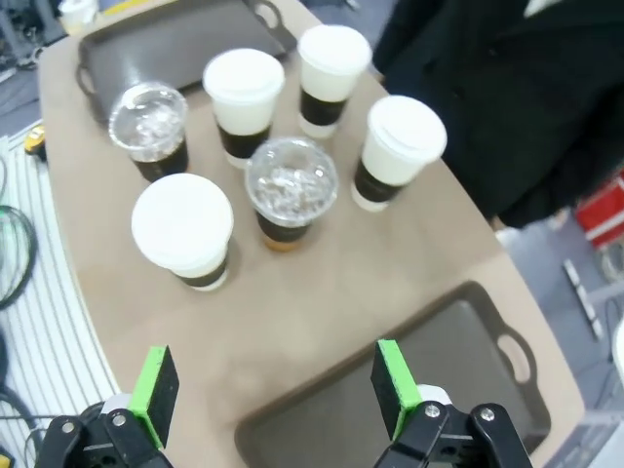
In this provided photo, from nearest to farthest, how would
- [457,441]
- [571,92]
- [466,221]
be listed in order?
[457,441] < [571,92] < [466,221]

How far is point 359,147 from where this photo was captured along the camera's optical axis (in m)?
0.53

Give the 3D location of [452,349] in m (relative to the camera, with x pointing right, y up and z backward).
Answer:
(0.186, -0.132, -0.409)

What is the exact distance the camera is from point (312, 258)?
474mm

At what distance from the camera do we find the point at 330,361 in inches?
16.55

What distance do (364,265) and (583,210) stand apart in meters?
1.62

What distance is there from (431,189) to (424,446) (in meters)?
0.46

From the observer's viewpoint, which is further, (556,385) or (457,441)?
(556,385)

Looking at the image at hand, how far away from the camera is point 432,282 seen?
44.6 cm

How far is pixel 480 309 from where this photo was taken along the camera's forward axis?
42.3 centimetres

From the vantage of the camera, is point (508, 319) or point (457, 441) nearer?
point (457, 441)

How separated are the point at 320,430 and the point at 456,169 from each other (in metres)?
0.45

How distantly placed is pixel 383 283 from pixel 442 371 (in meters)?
0.14

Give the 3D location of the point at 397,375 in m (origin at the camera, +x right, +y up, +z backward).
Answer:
(0.032, -0.045, -0.114)

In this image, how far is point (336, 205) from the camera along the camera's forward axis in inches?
19.71

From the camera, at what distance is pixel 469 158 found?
0.52 m

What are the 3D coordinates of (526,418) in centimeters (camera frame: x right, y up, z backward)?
(28.7, -22.6, -36.0)

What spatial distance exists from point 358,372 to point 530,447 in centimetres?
27.4

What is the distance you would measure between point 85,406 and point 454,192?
0.67 metres

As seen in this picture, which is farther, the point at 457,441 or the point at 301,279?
the point at 301,279

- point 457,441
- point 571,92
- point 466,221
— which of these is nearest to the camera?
point 457,441

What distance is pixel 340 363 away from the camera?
16.48 inches

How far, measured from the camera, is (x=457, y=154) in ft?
1.75
